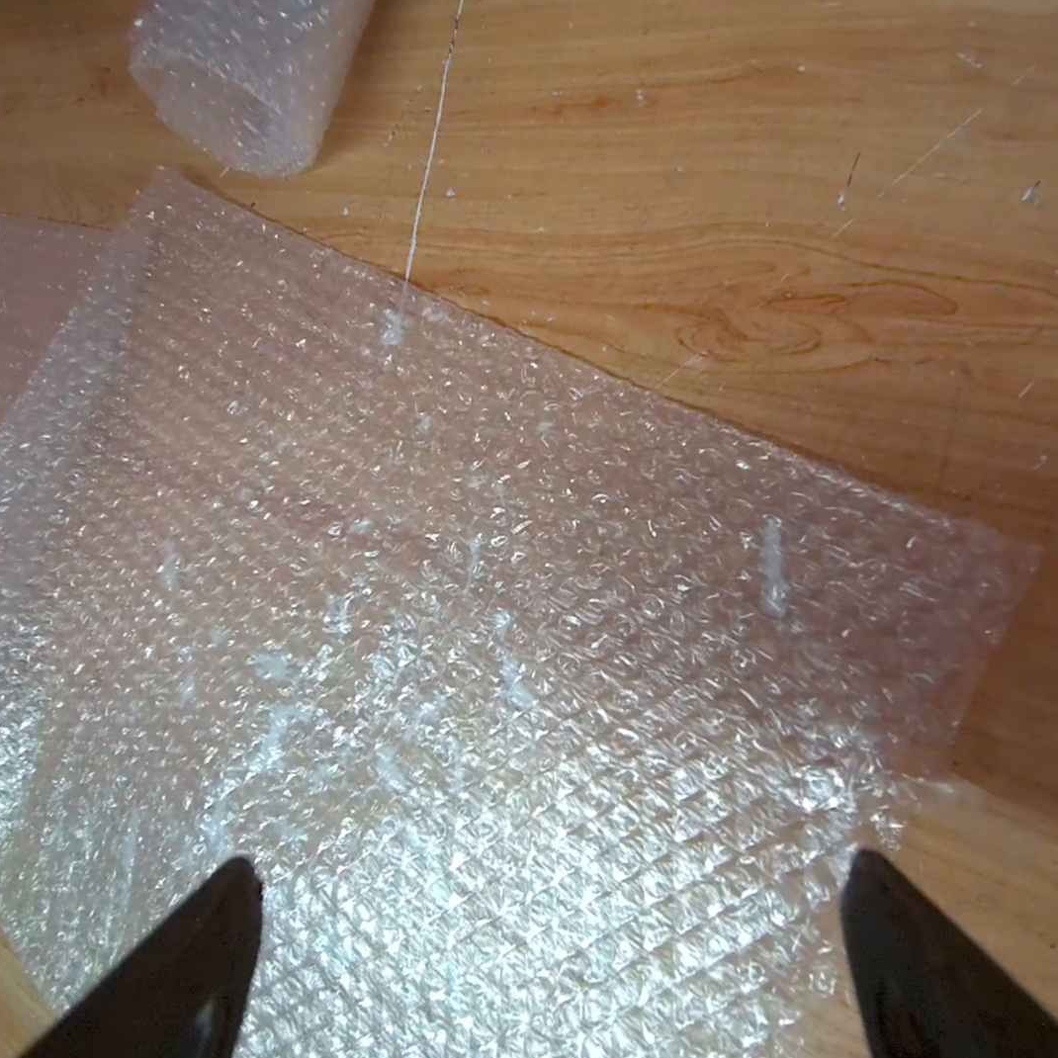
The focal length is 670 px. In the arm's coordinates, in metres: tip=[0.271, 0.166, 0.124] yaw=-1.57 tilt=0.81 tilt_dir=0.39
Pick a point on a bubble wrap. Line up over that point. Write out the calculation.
Bubble wrap: pixel (249, 26)
Spot straight below the gripper: (698, 799)
Gap right in the image ~ -0.153 m
Gap up in the image ~ 0.265 m
Image right, in the arm's axes = (cos(yaw), sin(yaw)) = (cos(-1.57), sin(-1.57)) = (0.001, -1.000)
Image up, in the arm's axes = (-sin(yaw), cos(yaw)) = (1.000, 0.001)
Move = gap right * image right + gap up * image up = -0.153 * (0.001, -1.000) + 0.265 * (1.000, 0.001) = (0.265, 0.153) m
New position = tip + move = (0.271, 0.166) + (0.265, 0.153) = (0.536, 0.319) m
Distance to move = sqrt(0.265**2 + 0.153**2) = 0.306 m
Lined up to begin with (within 0.02 m)? 0.306 >= 0.02, so no
